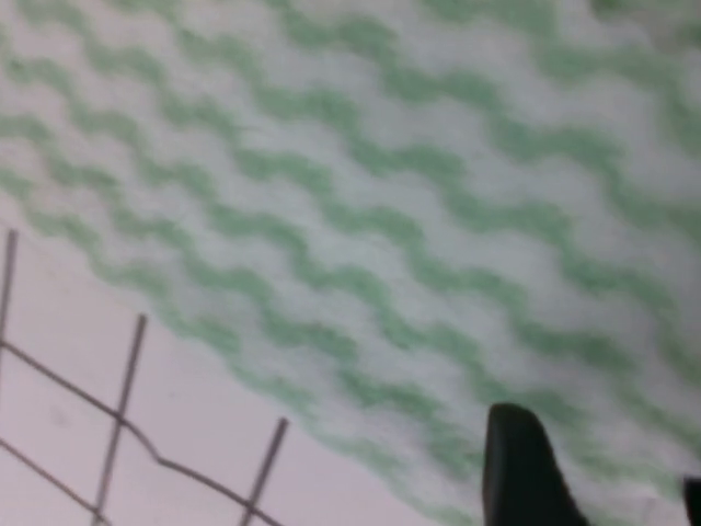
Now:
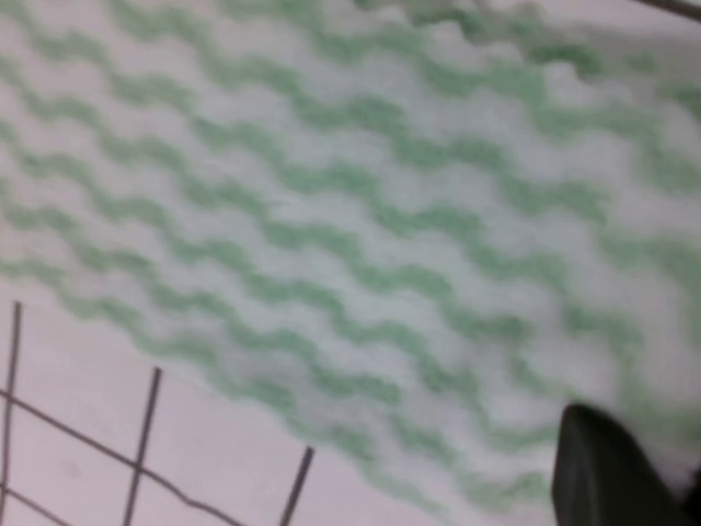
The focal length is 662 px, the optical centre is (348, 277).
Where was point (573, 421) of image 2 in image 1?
on the gripper
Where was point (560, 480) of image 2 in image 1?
on the gripper
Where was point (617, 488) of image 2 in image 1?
on the gripper
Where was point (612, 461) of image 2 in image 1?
on the gripper
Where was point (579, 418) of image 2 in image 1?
on the gripper
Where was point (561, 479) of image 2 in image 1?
on the gripper
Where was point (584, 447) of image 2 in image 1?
on the gripper
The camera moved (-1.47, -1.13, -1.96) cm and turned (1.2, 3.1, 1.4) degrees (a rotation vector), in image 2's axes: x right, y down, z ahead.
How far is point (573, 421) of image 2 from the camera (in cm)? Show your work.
Same point in image 1: it moves with the camera, so can't triangulate
Estimated depth ≈ 11.4 cm
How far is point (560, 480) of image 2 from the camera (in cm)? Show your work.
Same point in image 1: it moves with the camera, so can't triangulate
Estimated depth ≈ 11.6 cm
